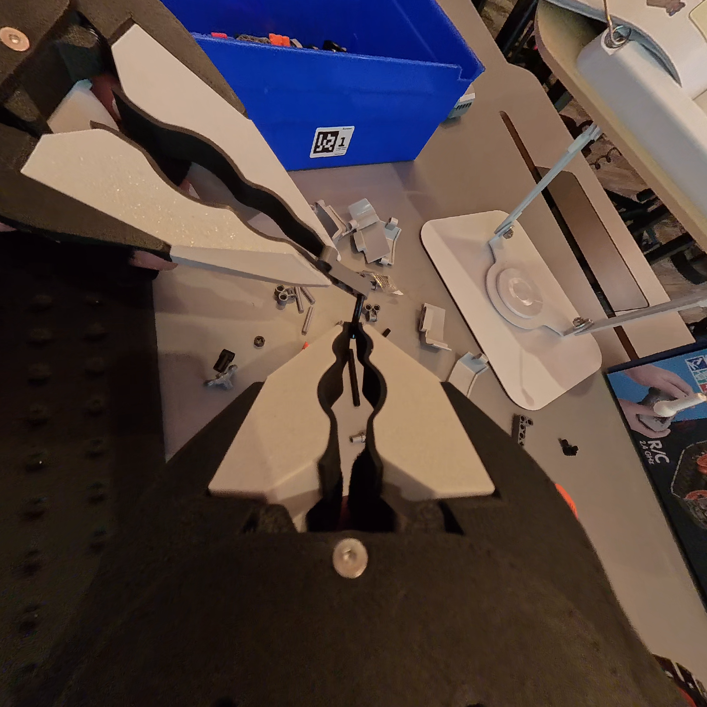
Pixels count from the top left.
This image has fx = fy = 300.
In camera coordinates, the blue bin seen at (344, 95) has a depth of 237 millimeters.
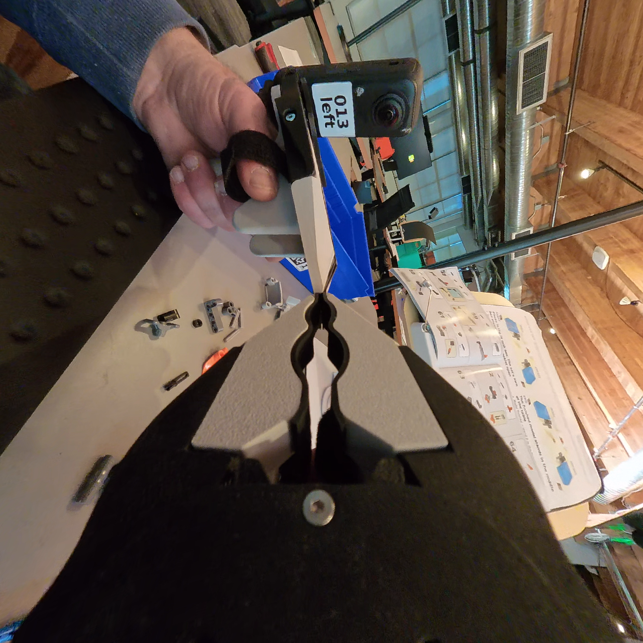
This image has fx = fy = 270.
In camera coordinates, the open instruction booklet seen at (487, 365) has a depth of 388 millimeters.
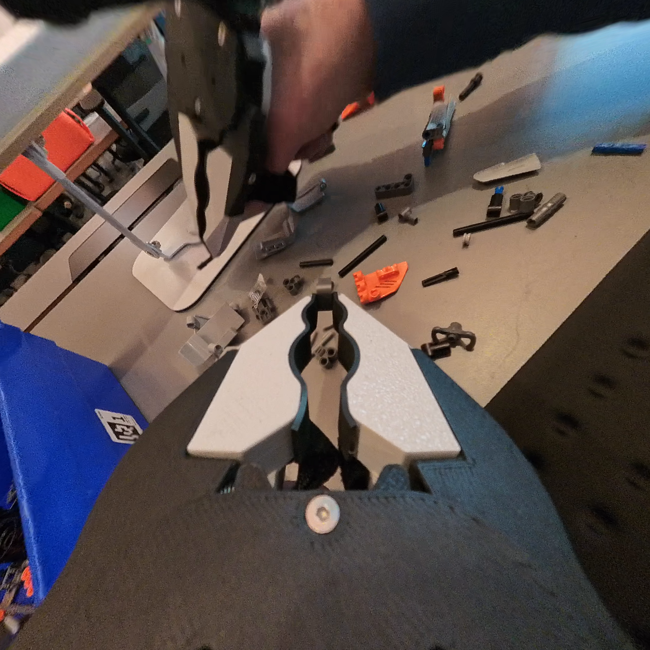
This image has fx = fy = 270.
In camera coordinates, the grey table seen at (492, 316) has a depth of 162 millimeters.
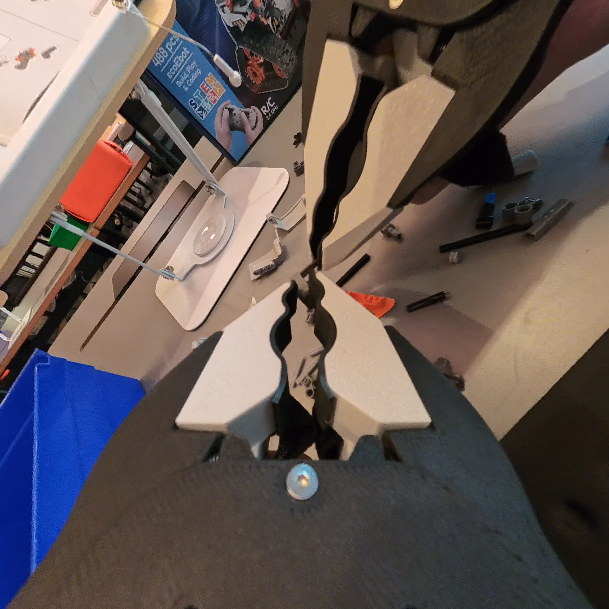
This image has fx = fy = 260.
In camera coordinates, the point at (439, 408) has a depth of 67 millimeters.
